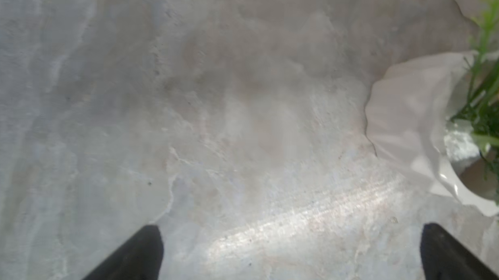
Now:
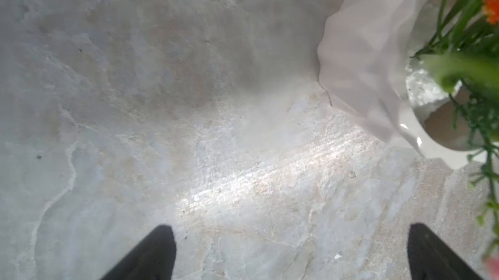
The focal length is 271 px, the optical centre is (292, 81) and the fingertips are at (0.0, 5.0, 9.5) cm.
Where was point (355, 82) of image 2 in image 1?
[400, 138]
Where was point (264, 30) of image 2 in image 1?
[323, 92]
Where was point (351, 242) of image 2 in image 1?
out of view
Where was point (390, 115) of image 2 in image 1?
[431, 167]
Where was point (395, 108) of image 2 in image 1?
[436, 161]
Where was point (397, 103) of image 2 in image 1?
[438, 157]
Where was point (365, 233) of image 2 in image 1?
[406, 279]
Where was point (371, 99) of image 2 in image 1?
[415, 153]
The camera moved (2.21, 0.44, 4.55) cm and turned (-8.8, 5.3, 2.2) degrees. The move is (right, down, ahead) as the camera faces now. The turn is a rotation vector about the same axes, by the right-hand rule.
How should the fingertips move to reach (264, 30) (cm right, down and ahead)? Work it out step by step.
Match in image 1: (323, 92)
Lens distortion: small
Without the rotation = (323, 92) rotated by (8.8, -5.3, -2.2) degrees = (297, 50)
Shift in x = 297 - 264 = 33 px
Pixels from centre = 297 - 292 = 5 px
Depth = (focal length * move right - pixels from centre * move ahead) / shift = (271 * 2.21 - 5 * 4.55) / 33 = (598.91 - 22.75) / 33 = 576.16 / 33 = 17.5 cm
Right of the camera ~ -1.8 cm
Down from the camera ~ -3.1 cm
From the fingertips = (right, down, depth) - fingertips = (-1.8, -3.1, 17.5) - (0.0, 5.0, 9.5) = (-1.8, -8.1, 8.0) cm
Would the fingertips close on that exact spot? no
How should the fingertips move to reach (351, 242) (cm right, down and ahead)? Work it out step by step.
Match in image 1: out of view, so can't triangulate
Depth ~ 21.1 cm
Right of the camera ~ 4.7 cm
Down from the camera ~ 11.8 cm
From the fingertips = (right, down, depth) - fingertips = (4.7, 11.8, 21.1) - (0.0, 5.0, 9.5) = (4.7, 6.8, 11.6) cm
Would the fingertips close on that exact spot? no
